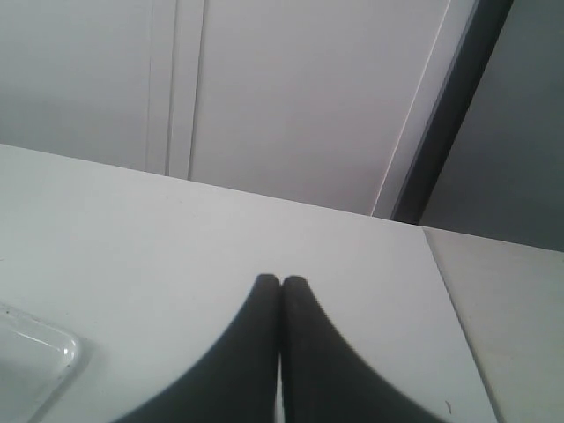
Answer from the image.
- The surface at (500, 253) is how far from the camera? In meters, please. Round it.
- The z-distance from the camera to the surface at (500, 253) is 0.74 meters.
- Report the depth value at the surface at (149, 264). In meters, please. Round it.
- The distance from the camera to the surface at (149, 264) is 0.56 meters.
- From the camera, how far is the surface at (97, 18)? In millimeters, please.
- From the viewpoint of this photo, the surface at (97, 18) is 1007 millimeters away.
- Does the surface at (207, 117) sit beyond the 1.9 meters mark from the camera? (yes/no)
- No.
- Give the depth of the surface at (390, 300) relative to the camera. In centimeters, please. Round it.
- The surface at (390, 300) has a depth from the camera of 59 centimeters.
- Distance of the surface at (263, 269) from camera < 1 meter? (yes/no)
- Yes.
